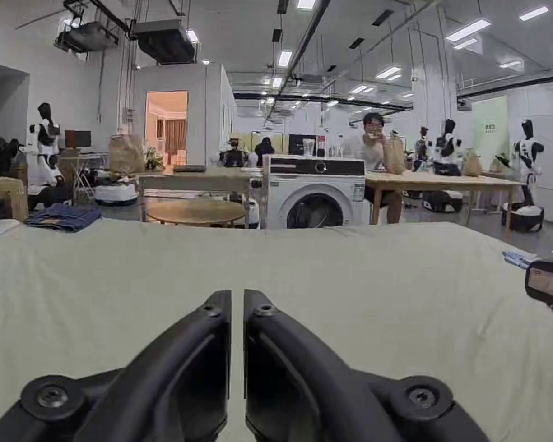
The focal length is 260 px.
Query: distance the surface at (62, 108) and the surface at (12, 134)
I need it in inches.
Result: 48.9 inches
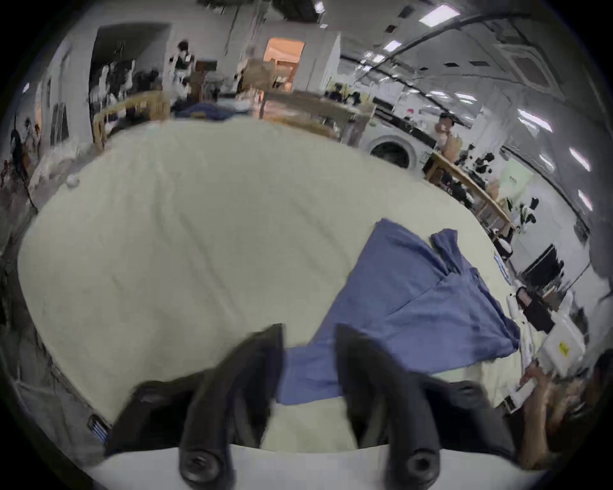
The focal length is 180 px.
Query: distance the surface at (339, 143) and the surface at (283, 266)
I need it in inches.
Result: 32.5 inches
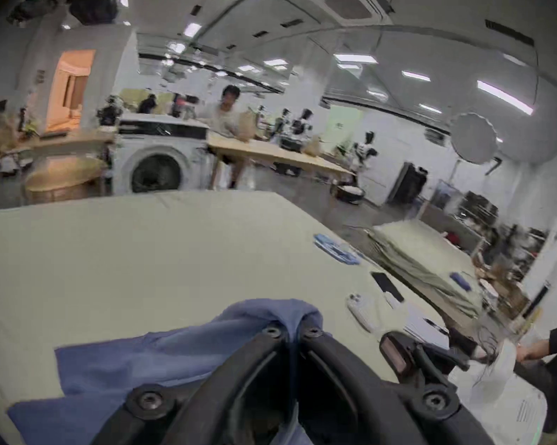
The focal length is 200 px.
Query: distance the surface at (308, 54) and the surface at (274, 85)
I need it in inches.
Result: 69.6 inches
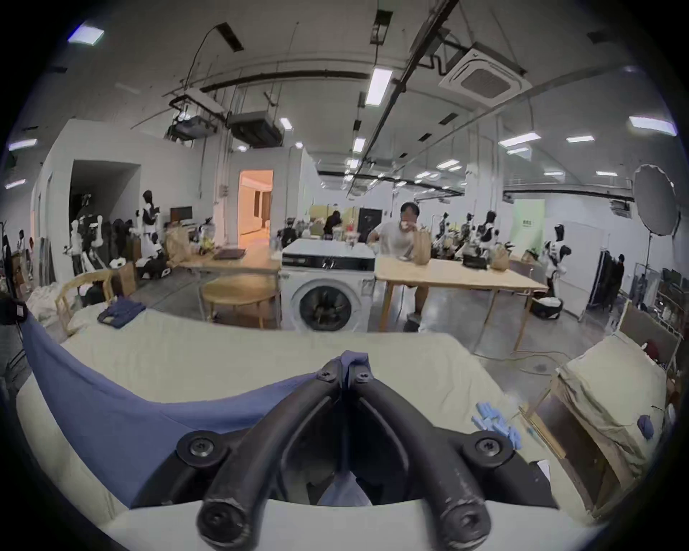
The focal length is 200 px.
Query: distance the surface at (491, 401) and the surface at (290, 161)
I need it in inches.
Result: 254.3 inches
